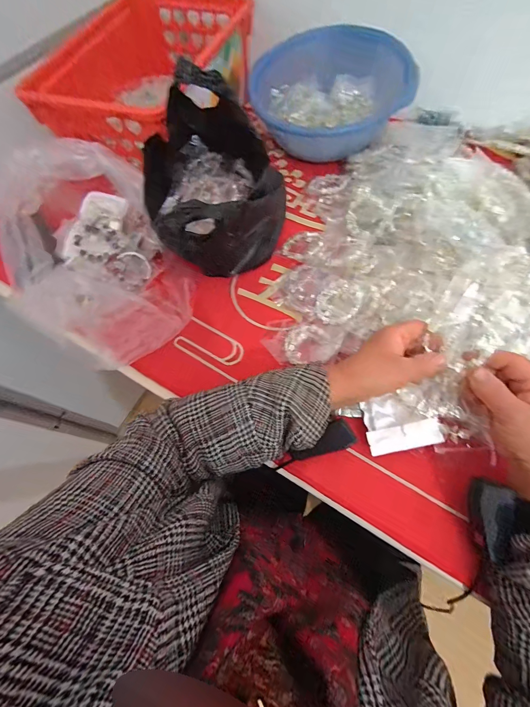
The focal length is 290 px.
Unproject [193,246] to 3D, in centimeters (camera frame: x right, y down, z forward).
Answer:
(-8.7, -13.0, 35.0)

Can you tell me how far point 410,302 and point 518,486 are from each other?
21.7 cm

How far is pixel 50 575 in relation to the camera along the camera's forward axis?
0.467 ft

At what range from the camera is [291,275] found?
42.3cm

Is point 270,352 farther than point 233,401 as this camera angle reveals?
Yes

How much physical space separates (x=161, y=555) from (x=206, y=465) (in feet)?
0.355

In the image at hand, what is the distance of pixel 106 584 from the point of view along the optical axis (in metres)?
0.155

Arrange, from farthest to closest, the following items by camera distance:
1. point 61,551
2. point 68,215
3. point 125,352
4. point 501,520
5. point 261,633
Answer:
1. point 68,215
2. point 125,352
3. point 501,520
4. point 261,633
5. point 61,551

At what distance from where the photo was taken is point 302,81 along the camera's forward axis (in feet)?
1.640

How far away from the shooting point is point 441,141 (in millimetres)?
472

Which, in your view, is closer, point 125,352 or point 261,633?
point 261,633

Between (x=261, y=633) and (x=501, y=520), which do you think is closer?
(x=261, y=633)

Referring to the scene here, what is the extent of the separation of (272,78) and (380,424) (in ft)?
1.989

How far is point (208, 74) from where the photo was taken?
29.8 cm

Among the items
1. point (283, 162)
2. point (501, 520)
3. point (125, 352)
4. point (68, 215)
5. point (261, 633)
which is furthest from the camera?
point (283, 162)

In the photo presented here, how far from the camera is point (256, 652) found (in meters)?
0.210

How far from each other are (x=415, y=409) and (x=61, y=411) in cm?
86.9

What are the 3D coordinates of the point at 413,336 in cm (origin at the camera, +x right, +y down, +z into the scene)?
(15.7, -1.8, 30.3)

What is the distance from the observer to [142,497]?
0.235 metres

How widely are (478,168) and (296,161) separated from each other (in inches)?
11.43

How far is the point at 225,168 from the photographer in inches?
17.89

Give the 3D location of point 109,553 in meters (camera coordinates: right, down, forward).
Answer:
(-0.096, 0.123, 0.177)

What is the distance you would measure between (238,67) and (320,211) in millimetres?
318
